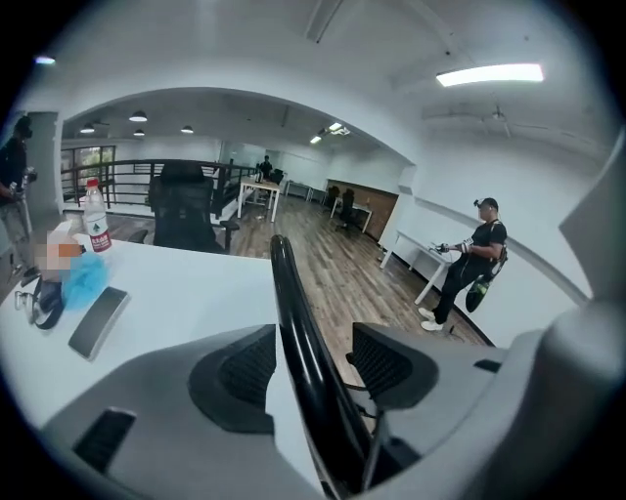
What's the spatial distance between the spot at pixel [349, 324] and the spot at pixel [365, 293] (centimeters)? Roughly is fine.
61
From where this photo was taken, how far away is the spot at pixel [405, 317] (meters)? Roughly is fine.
1.54
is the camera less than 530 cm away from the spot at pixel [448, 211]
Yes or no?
yes
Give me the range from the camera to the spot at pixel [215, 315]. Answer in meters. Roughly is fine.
0.27
